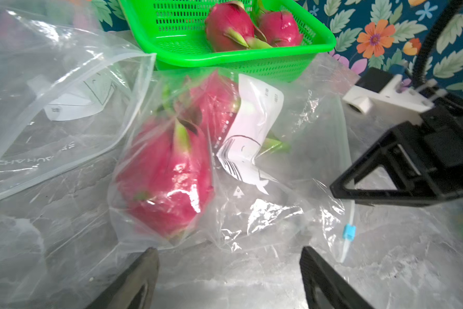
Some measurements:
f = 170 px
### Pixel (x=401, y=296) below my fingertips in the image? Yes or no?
Yes

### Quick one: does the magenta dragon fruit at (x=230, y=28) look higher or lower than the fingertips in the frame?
Higher

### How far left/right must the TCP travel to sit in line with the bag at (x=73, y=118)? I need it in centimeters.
22.7 cm to the left

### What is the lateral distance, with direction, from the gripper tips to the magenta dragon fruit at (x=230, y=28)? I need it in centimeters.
0.6 cm to the left

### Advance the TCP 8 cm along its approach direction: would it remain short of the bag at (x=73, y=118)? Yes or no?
Yes

